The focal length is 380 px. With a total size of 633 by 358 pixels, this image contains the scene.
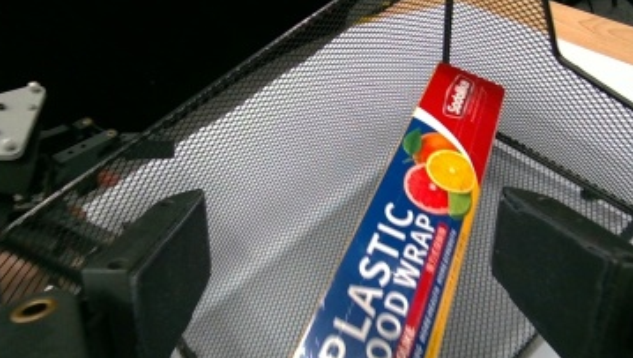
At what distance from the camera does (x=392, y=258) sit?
0.582 ft

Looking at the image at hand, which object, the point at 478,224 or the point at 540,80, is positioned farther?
the point at 478,224

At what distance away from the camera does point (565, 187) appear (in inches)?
11.07

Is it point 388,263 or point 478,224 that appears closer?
point 388,263

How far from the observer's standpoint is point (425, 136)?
22.9 centimetres

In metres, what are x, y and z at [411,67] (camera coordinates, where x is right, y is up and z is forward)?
(0.071, 0.083, 0.286)

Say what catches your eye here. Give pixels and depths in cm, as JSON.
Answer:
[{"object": "box", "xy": [404, 263], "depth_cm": 17.6}]

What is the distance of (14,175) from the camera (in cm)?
22.4

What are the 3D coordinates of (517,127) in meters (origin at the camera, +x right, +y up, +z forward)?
(0.151, 0.038, 0.287)

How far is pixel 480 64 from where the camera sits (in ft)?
0.888

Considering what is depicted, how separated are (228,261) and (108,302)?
0.257 metres

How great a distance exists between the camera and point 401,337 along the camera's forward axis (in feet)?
0.511

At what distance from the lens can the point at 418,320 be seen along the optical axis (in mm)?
161

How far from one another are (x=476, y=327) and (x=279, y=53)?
206 millimetres

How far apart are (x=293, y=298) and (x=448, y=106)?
17.4 centimetres

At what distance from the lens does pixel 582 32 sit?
40.2 cm

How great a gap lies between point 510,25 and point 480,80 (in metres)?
0.044
